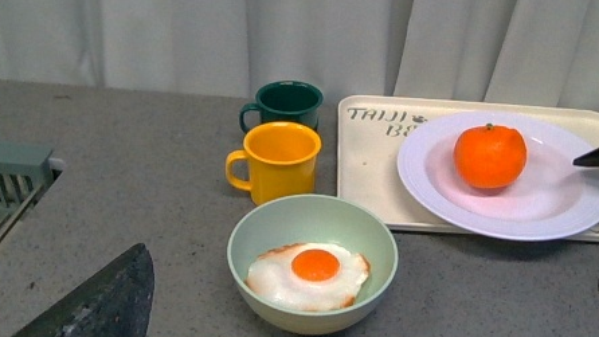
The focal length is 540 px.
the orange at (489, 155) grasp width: 0.072 m.
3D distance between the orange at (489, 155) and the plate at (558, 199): 0.102 m.
